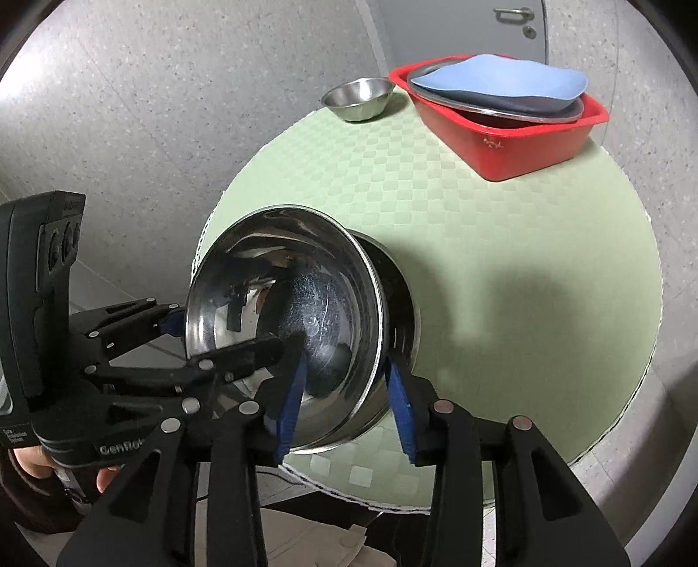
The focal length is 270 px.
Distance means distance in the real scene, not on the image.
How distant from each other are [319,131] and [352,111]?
7.7 centimetres

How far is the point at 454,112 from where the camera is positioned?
0.192 m

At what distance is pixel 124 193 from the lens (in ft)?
2.801

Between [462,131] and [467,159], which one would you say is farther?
[467,159]

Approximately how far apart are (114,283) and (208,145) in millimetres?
894

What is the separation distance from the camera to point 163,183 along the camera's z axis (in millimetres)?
961

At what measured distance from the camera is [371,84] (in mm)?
358

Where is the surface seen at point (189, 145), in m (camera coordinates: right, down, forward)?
(-0.693, -0.636, 0.923)

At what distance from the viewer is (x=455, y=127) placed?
0.210 meters

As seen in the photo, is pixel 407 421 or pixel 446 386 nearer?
pixel 407 421

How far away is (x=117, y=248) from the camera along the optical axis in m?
0.978

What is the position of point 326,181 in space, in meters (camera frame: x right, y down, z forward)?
(-0.024, -0.133, 0.315)

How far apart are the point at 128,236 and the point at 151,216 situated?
16.7 centimetres

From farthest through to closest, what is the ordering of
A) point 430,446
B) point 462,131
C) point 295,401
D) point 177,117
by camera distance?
point 177,117, point 462,131, point 295,401, point 430,446

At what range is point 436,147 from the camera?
293 millimetres

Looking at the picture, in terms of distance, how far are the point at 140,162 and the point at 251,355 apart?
1232 mm

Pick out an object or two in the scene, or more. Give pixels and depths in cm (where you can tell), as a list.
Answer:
- table [523, 261]: 19.6 cm
- large steel bowl [287, 297]: 17.7 cm
- blue plate [501, 83]
- red bin [515, 127]: 17.5 cm
- small steel bowl [358, 98]

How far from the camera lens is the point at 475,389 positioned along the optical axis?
16.7cm
